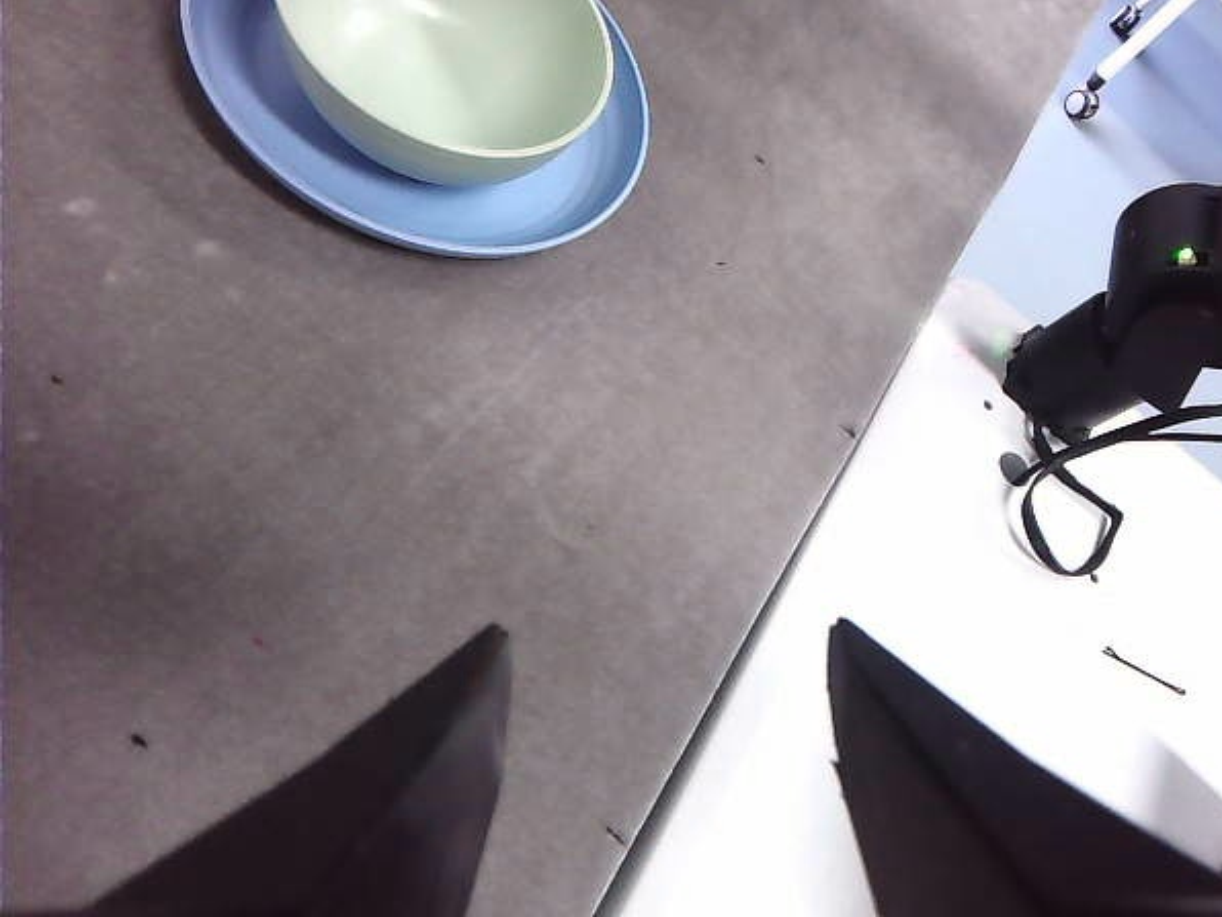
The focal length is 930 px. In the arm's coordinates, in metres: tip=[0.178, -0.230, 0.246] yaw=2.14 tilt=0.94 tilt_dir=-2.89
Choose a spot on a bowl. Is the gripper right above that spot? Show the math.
Bowl: at (447, 50)
Where the gripper would land: (411, 834)
Error right in the picture ≈ -0.030 m, after correcting for the viewing angle (in raw pixels, the point is right of the landing spot)
Error up in the picture ≈ 0.336 m
Picture right, in the arm's axes = (cos(yaw), sin(yaw)) = (cos(2.14), sin(2.14)) = (-0.539, 0.842)
Picture up, in the arm's axes = (-sin(yaw), cos(yaw)) = (-0.842, -0.539)
Move = error right * picture right + error up * picture up = -0.030 * (-0.539, 0.842) + 0.336 * (-0.842, -0.539) = (-0.267, -0.206) m
New position = tip + move = (0.178, -0.230) + (-0.267, -0.206) = (-0.089, -0.436) m
Distance to move = sqrt((-0.267)^2 + (-0.206)^2) = 0.337 m
Lined up (within 0.02 m)? 0.337 >= 0.02, so no
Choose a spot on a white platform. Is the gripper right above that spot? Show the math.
White platform: at (913, 556)
Where the gripper would land: (411, 834)
Error right in the picture ≈ 0.221 m
Error up in the picture ≈ 0.130 m
Picture right, in the arm's axes = (cos(yaw), sin(yaw)) = (cos(2.14), sin(2.14)) = (-0.539, 0.842)
Picture up, in the arm's axes = (-sin(yaw), cos(yaw)) = (-0.842, -0.539)
Move = error right * picture right + error up * picture up = 0.221 * (-0.539, 0.842) + 0.130 * (-0.842, -0.539) = (-0.229, 0.116) m
New position = tip + move = (0.178, -0.230) + (-0.229, 0.116) = (-0.051, -0.114) m
Distance to move = sqrt((-0.229)^2 + 0.116^2) = 0.257 m
Lined up (within 0.02 m)? 0.257 >= 0.02, so no
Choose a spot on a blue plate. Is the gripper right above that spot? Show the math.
Blue plate: at (562, 200)
Where the gripper would land: (411, 834)
Error right in the picture ≈ 0.031 m
Error up in the picture ≈ 0.269 m
Picture right, in the arm's axes = (cos(yaw), sin(yaw)) = (cos(2.14), sin(2.14)) = (-0.539, 0.842)
Picture up, in the arm's axes = (-sin(yaw), cos(yaw)) = (-0.842, -0.539)
Move = error right * picture right + error up * picture up = 0.031 * (-0.539, 0.842) + 0.269 * (-0.842, -0.539) = (-0.243, -0.119) m
New position = tip + move = (0.178, -0.230) + (-0.243, -0.119) = (-0.065, -0.349) m
Distance to move = sqrt((-0.243)^2 + (-0.119)^2) = 0.271 m
Lined up (within 0.02 m)? 0.271 >= 0.02, so no
